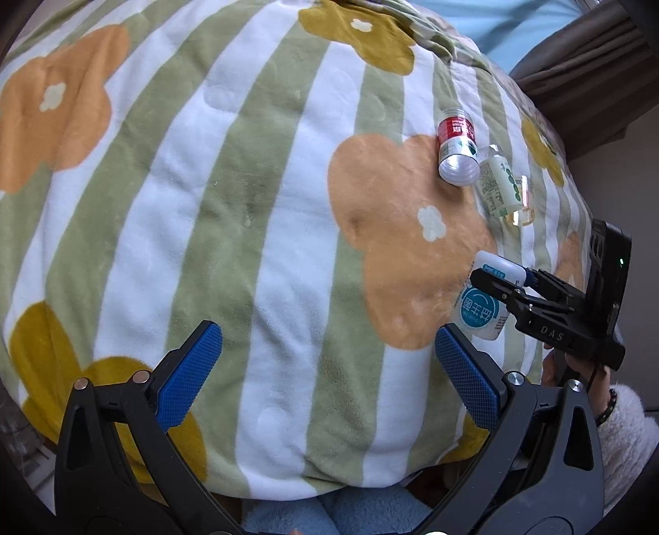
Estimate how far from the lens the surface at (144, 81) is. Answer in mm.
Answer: I'd estimate 188 millimetres.
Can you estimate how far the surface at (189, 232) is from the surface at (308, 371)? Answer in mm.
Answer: Looks like 156 millimetres.
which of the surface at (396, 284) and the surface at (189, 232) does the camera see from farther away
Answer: Looks like the surface at (396, 284).
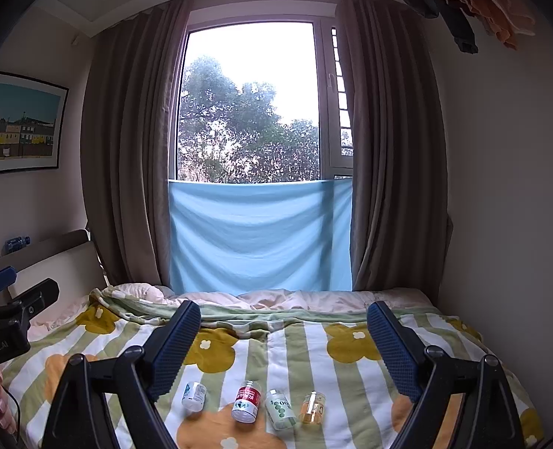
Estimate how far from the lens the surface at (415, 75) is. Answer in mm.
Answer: I'd estimate 864 millimetres.
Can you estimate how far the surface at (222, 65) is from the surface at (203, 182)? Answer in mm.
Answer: Looks like 741 millimetres.
